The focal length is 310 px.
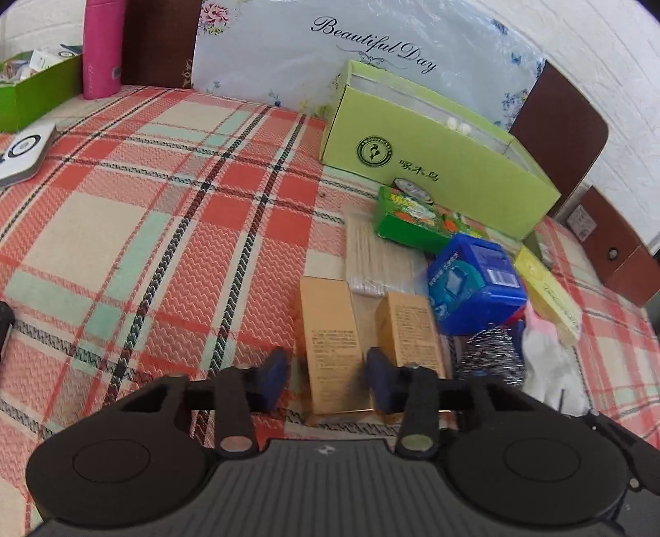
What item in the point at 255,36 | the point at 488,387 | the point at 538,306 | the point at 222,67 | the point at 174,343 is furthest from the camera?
the point at 222,67

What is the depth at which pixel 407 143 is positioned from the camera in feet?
0.873

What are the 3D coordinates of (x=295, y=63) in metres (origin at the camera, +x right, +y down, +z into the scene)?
(-0.041, -0.289, 0.336)

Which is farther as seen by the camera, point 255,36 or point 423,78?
point 423,78

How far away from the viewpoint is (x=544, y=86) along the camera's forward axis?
30.5 centimetres

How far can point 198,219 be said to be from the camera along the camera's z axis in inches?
8.11

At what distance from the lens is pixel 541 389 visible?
0.165m

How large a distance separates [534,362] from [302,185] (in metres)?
0.239

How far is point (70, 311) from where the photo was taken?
0.133m

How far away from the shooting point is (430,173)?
0.288 m

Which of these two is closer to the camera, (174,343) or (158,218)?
(174,343)

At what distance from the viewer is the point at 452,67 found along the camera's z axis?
31.8 cm

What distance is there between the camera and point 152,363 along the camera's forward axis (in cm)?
13.7

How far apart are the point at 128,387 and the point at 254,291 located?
9.6cm

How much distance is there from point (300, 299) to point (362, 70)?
33.6 centimetres

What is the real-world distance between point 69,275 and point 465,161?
348 millimetres

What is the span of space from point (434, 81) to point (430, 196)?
0.199m

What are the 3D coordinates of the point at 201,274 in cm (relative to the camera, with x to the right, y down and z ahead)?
(-7.7, -0.3, 18.1)

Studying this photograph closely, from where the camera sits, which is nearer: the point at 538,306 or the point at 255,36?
the point at 538,306

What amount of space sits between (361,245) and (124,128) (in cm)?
27.9

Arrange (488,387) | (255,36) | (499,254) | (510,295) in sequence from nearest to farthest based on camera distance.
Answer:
(488,387)
(510,295)
(499,254)
(255,36)

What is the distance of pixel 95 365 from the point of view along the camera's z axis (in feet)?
0.404

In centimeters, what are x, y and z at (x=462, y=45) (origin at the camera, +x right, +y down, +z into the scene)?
(18.3, -31.4, 29.1)
